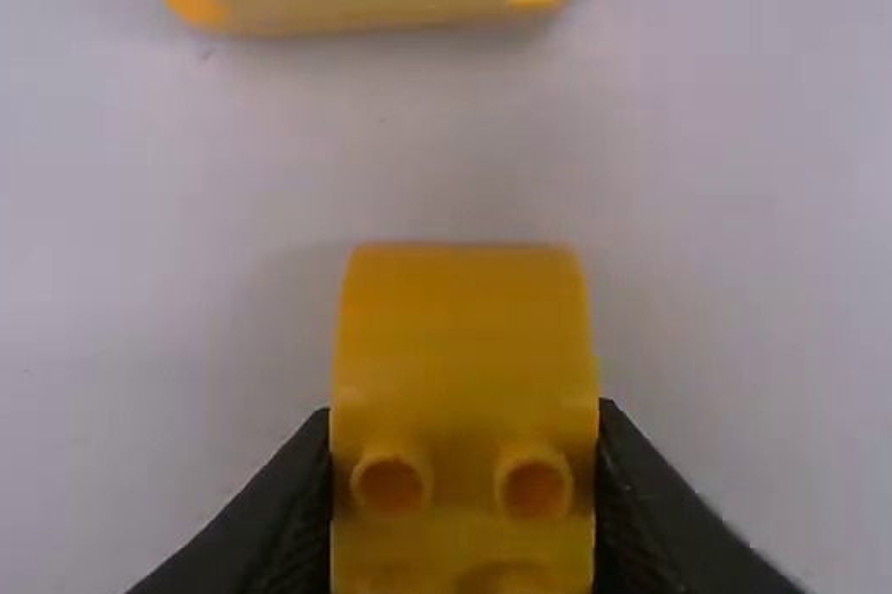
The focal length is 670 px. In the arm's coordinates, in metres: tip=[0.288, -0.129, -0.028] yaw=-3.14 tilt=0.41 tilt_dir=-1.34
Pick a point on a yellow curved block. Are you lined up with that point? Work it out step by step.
Yellow curved block: pixel (466, 397)
Where the gripper would land: (466, 440)
Error right in the image ≈ 0.001 m
Error up in the image ≈ 0.012 m
Image right, in the arm's axes = (cos(yaw), sin(yaw)) = (cos(-3.14), sin(-3.14)) = (-1.000, -0.002)
Image up, in the arm's axes = (-sin(yaw), cos(yaw)) = (0.002, -1.000)
Move = error right × image right + error up × image up = 0.001 × (-1.000, -0.002) + 0.012 × (0.002, -1.000) = (-0.001, -0.012) m
Target = tip + move = (0.288, -0.129) + (-0.001, -0.012) = (0.287, -0.141) m
Length of the move = √((-0.001)² + (-0.012)²) = 0.012 m
Lined up (within 0.02 m)? 0.012 < 0.02, so yes
